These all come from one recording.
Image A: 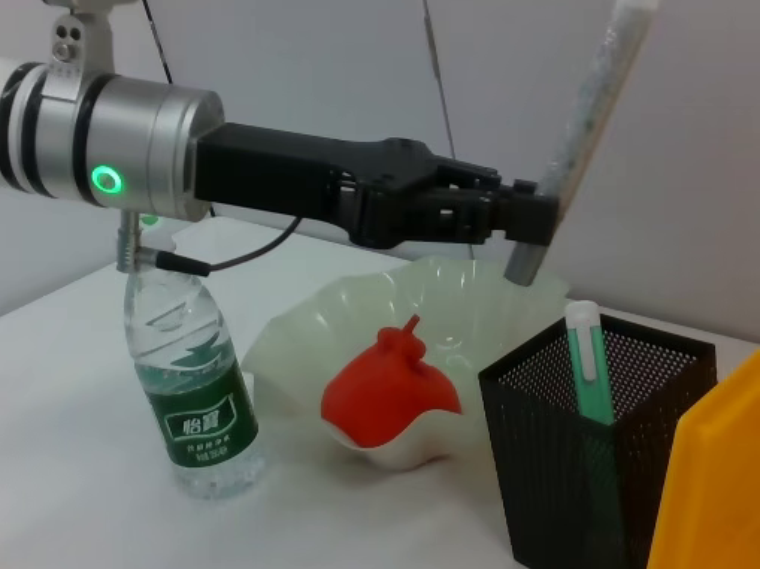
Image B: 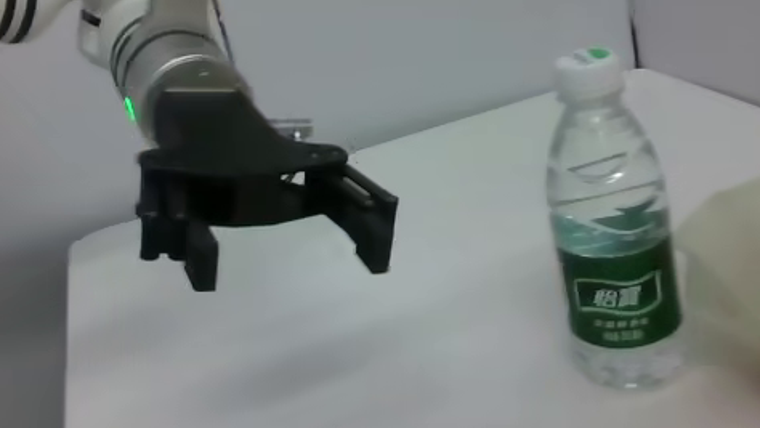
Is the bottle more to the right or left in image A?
left

